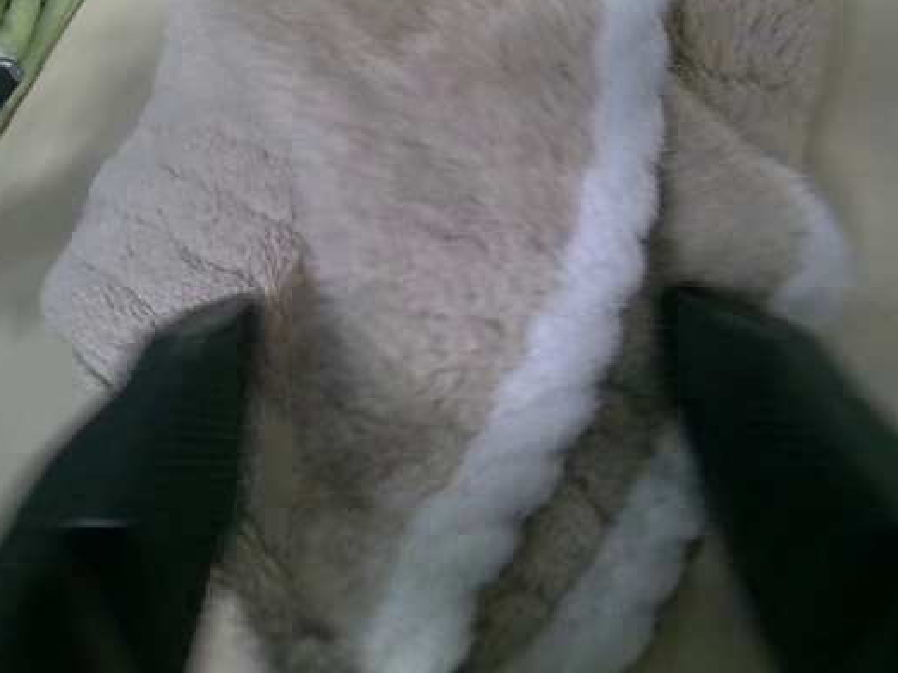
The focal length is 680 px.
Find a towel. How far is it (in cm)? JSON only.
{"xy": [484, 95], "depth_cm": 9.1}
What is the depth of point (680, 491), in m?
0.082
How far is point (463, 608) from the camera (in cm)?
8.2
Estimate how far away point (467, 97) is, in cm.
9.2
